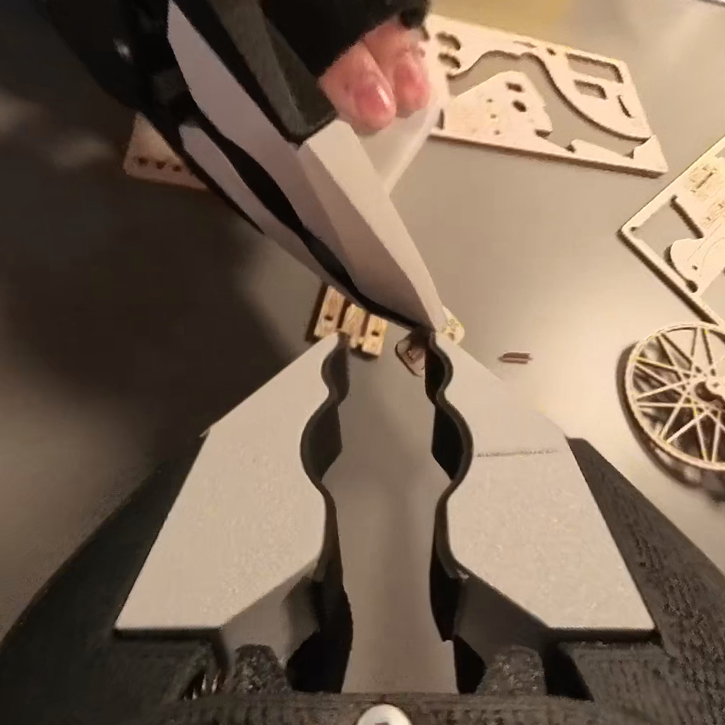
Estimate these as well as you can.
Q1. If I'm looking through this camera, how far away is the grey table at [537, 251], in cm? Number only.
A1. 23.4

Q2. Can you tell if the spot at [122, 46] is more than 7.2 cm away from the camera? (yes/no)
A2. Yes.

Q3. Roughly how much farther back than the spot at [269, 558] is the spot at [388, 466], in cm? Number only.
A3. 10.1

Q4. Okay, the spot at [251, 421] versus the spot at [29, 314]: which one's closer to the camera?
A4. spot at [251, 421]

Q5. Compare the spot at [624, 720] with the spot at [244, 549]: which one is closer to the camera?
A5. spot at [624, 720]

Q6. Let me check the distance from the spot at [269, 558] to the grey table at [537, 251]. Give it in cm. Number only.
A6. 20.3

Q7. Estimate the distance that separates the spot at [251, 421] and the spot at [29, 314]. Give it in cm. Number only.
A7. 11.2

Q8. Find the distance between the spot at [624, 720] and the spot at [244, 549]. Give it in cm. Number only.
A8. 5.1

